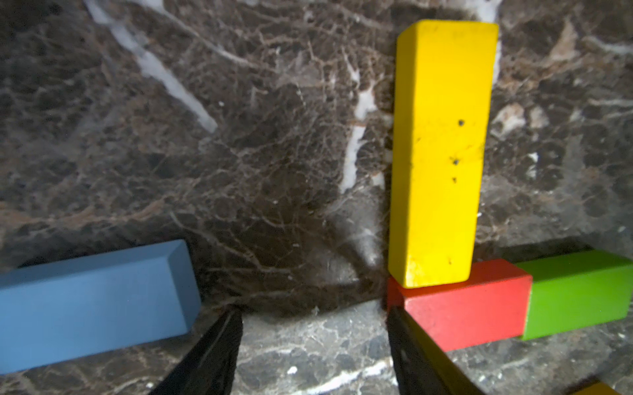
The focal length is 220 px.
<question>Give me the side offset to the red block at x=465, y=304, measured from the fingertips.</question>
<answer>That's 6.4 centimeters right.</answer>
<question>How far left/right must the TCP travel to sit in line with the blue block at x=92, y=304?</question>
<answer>Estimate: 7.1 centimeters left.</answer>
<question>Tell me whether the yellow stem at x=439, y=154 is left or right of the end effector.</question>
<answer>Easy: right.</answer>
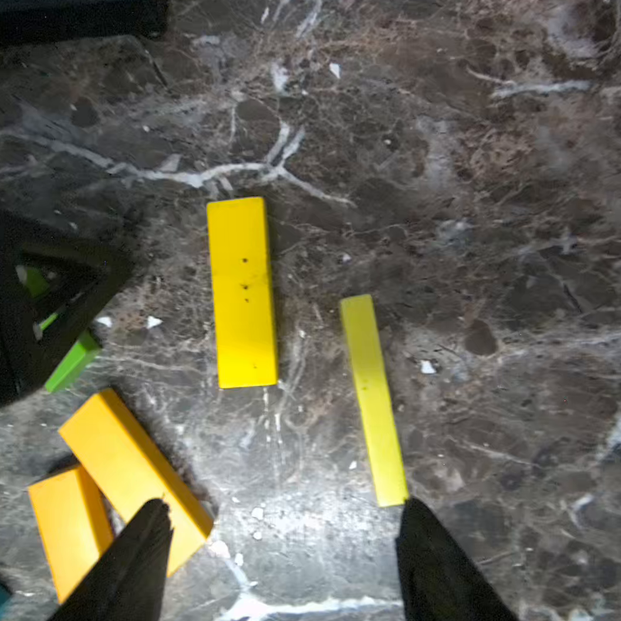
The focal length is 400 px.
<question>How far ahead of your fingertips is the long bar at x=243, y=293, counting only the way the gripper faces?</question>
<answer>About 11.3 centimeters.</answer>
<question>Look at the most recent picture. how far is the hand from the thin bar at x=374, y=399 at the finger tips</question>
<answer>My estimate: 11.8 centimeters.</answer>
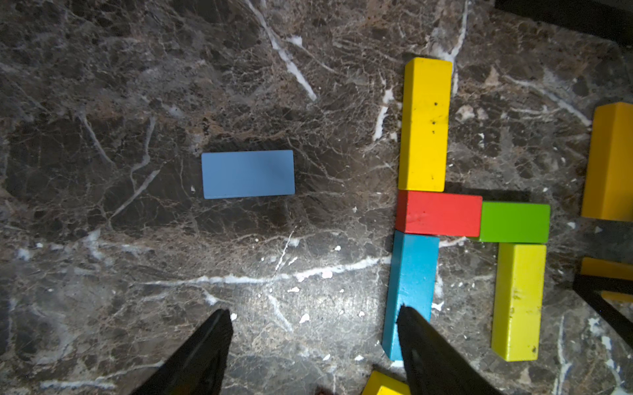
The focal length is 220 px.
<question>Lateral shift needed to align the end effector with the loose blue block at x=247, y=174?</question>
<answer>Approximately 4.3 centimeters left.</answer>
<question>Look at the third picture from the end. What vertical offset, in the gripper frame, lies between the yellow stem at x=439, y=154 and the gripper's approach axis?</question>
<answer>Roughly 6.4 centimeters up.</answer>
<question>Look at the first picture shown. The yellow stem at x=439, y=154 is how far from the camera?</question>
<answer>Close to 7.8 centimeters.</answer>
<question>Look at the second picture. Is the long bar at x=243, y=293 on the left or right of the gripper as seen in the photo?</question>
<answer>I'd say left.</answer>
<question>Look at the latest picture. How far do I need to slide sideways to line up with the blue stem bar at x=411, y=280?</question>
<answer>Close to 7.3 centimeters right.</answer>
